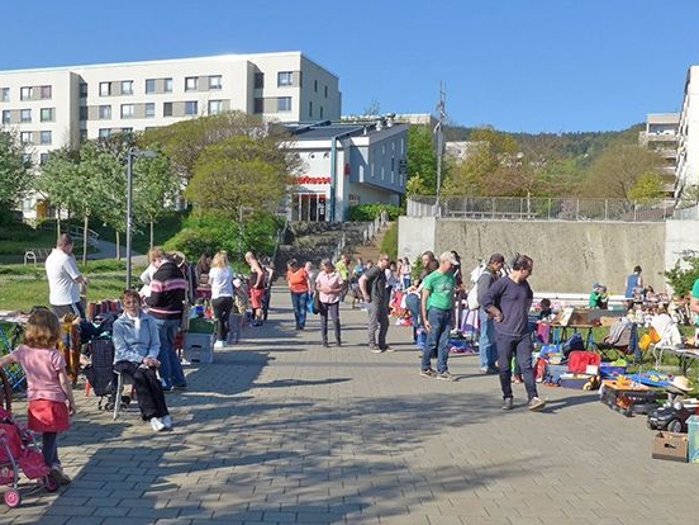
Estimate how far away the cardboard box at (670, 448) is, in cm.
722.7
